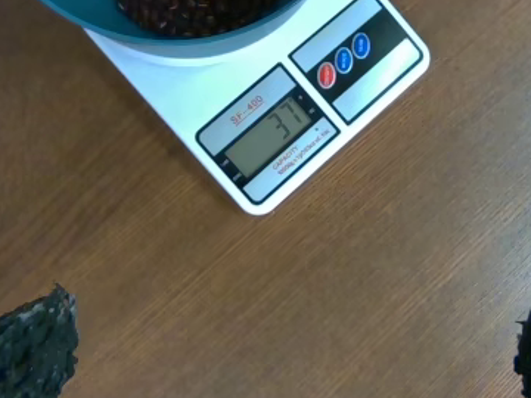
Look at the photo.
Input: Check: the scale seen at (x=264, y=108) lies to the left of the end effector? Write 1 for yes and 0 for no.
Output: 1
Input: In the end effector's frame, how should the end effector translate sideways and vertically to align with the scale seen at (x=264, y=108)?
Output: 0.024 m left, then 0.026 m down
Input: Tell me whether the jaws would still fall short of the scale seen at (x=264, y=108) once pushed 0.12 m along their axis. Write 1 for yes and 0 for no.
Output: 1
